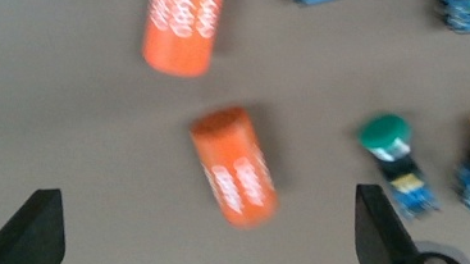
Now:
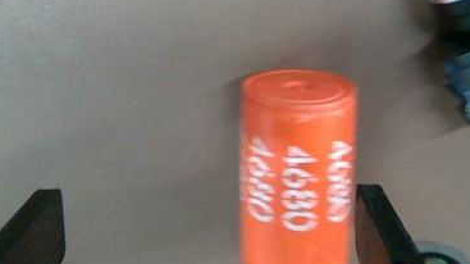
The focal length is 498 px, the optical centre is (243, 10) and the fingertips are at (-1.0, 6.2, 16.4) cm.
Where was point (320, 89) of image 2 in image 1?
out of view
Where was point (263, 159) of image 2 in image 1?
out of view
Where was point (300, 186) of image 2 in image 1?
[185, 10]
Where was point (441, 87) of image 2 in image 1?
out of view
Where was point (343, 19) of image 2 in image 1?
out of view
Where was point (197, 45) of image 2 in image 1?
out of view
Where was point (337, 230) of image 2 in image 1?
[203, 41]
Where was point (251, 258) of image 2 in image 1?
[150, 52]
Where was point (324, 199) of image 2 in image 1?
[198, 20]
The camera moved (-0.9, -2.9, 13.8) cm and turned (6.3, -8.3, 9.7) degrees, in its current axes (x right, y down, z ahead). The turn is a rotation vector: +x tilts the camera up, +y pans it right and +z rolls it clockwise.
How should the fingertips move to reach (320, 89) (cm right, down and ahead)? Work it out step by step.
Match in image 1: out of view, so can't triangulate
Depth by eye ≈ 20.0 cm
Right of the camera = (x - centre x) × depth / focal length = (320 - 243) × 20.0 / 498 = 3.1 cm
Down from the camera = (y - centre y) × depth / focal length = (89 - 10) × 20.0 / 498 = 3.2 cm
Offset = (right, down, depth) - fingertips = (3.1, 3.2, 20.0) - (-1.0, 6.2, 16.4) = (4.1, -3.0, 3.6) cm
Would the fingertips close on that exact spot? no
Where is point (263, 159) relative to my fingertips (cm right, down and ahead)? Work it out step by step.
Match in image 1: out of view, so can't triangulate
Depth by eye ≈ 19.2 cm
Right of the camera = (x - centre x) × depth / focal length = (263 - 243) × 19.2 / 498 = 0.8 cm
Down from the camera = (y - centre y) × depth / focal length = (159 - 10) × 19.2 / 498 = 5.7 cm
Offset = (right, down, depth) - fingertips = (0.8, 5.7, 19.2) - (-1.0, 6.2, 16.4) = (1.8, -0.5, 2.8) cm
Would the fingertips close on that exact spot? no
